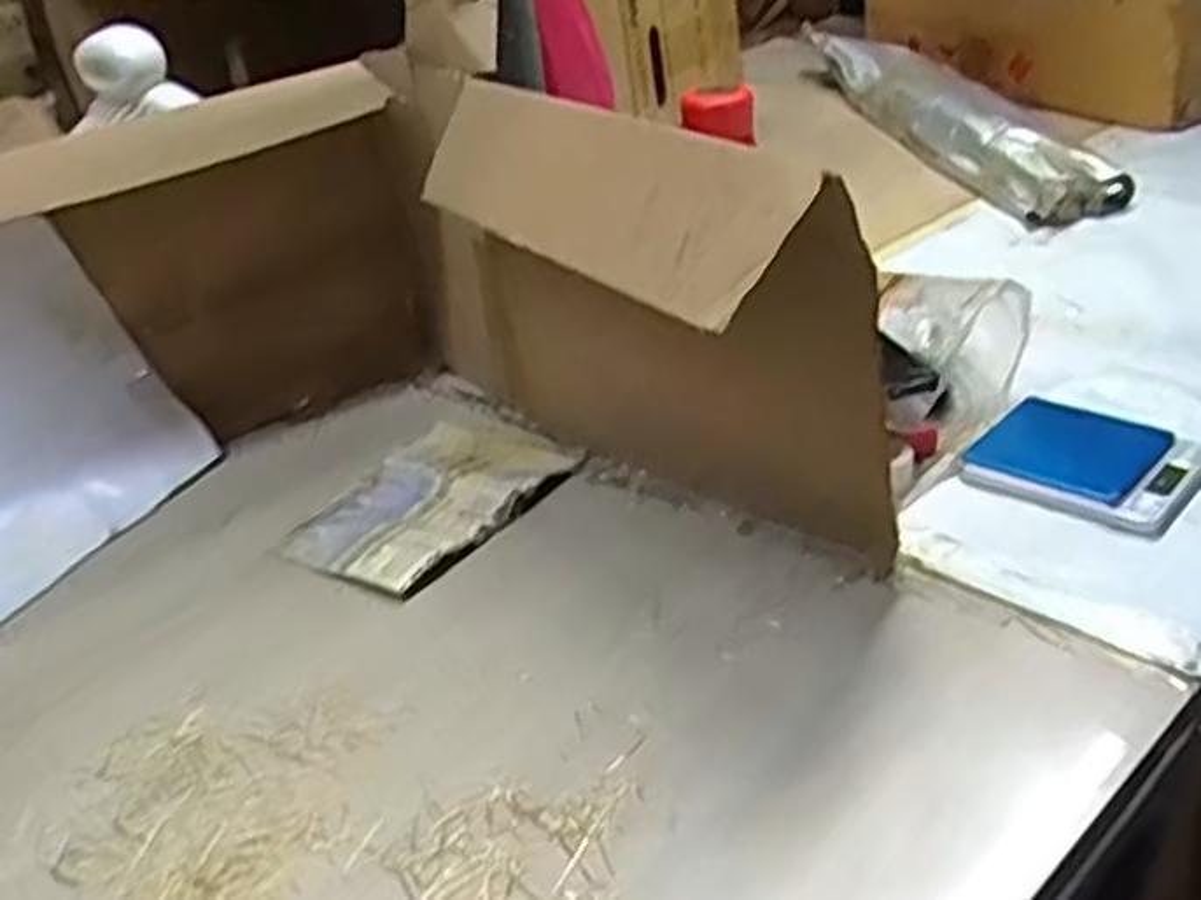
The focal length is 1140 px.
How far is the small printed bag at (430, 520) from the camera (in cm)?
80.5
